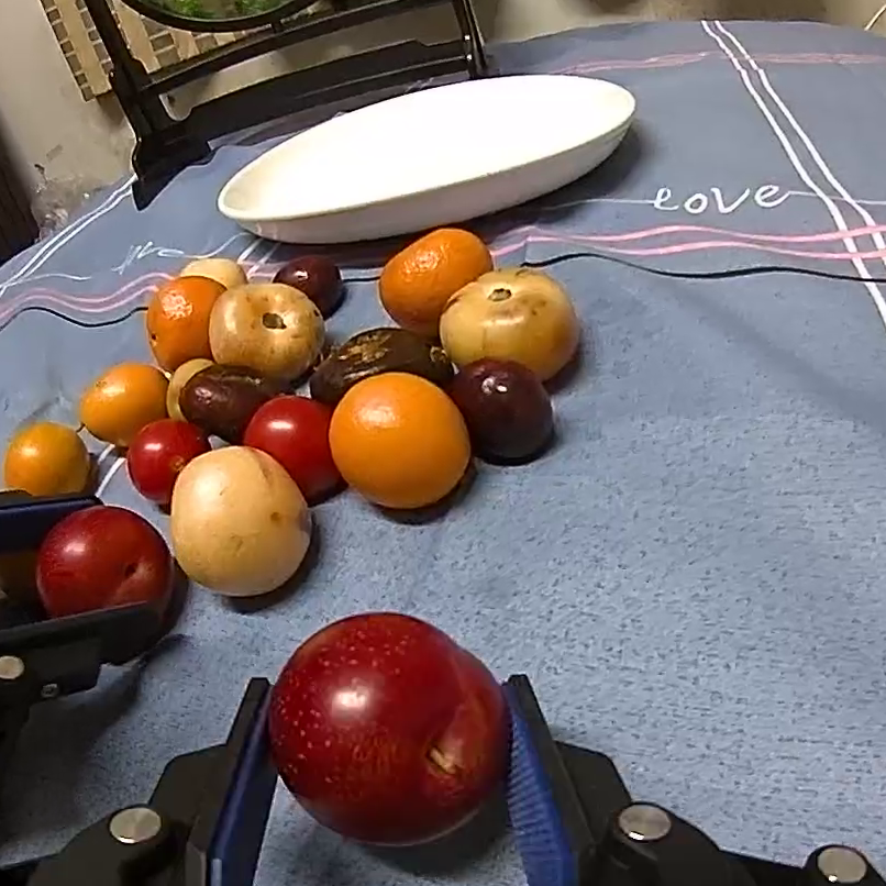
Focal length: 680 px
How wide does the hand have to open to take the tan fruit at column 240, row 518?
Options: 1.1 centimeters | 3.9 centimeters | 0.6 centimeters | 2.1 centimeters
3.9 centimeters

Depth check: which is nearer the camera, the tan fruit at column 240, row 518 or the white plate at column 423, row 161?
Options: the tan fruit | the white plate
the tan fruit

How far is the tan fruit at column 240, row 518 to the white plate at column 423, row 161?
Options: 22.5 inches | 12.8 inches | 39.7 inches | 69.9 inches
12.8 inches

